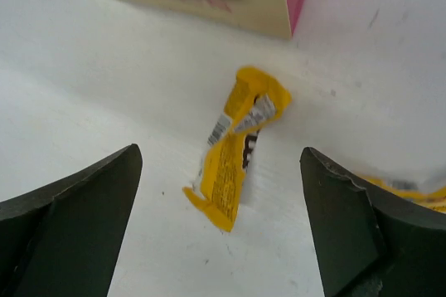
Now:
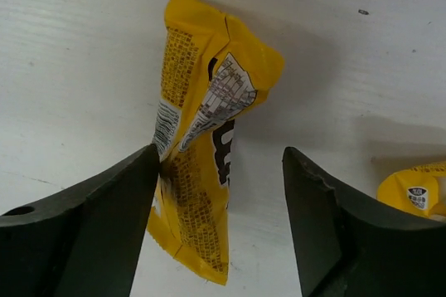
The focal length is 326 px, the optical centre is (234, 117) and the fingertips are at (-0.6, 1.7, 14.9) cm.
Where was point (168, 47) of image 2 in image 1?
[234, 88]
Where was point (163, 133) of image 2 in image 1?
[217, 133]
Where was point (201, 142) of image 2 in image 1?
[240, 137]
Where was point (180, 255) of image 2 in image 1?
[206, 210]
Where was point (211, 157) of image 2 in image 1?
[241, 150]
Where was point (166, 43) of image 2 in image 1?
[234, 86]
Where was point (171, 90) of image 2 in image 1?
[230, 109]
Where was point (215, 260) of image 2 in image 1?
[229, 211]
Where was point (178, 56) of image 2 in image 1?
[239, 92]
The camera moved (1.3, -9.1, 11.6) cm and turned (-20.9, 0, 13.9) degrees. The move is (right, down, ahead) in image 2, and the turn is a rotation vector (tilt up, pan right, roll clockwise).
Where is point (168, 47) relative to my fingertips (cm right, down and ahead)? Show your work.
Match in image 1: (234, 88)
Lens distortion: small
Corrected for the turn = (234, 88) rotated by (20.9, 0, -13.9) degrees = (211, -40)
Parallax in y = -40 − 47 = -87 px
Pixels from centre = -40 − 117 = -157 px
Depth = (focal length × move down − pixels from centre × move ahead) / parallax = (326 × (-9.1) − (-157) × 11.6) / (-87) = (-2966.6 − (-1821.2)) / (-87) = -1145.4 / (-87) = 13.2 cm
Right of the camera = (x − centre x) × depth / focal length = (168 − 234) × 13.2 / 326 = -2.7 cm
Down from the camera = (y − centre y) × depth / focal length = (47 − 117) × 13.2 / 326 = -2.8 cm
Offset = (right, down, depth) − fingertips = (-2.7, -2.8, 13.2) − (-0.6, 1.7, 14.9) = (-2.1, -4.5, -1.7) cm
Between the fingers? no
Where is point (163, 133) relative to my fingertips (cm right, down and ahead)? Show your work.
Match in image 1: (217, 133)
Lens distortion: small
Corrected for the turn = (217, 133) rotated by (20.9, 0, -13.9) degrees = (206, 16)
Parallax in y = 16 − 133 = -117 px
Pixels from centre = 16 − 117 = -101 px
Depth = (focal length × move down − pixels from centre × move ahead) / parallax = (326 × (-9.1) − (-101) × 11.6) / (-117) = (-2966.6 − (-1171.6)) / (-117) = -1795 / (-117) = 15.3 cm
Right of the camera = (x − centre x) × depth / focal length = (163 − 234) × 15.3 / 326 = -3.3 cm
Down from the camera = (y − centre y) × depth / focal length = (133 − 117) × 15.3 / 326 = 0.8 cm
Offset = (right, down, depth) − fingertips = (-3.3, 0.8, 15.3) − (-0.6, 1.7, 14.9) = (-2.7, -0.9, 0.4) cm
Between the fingers? maybe
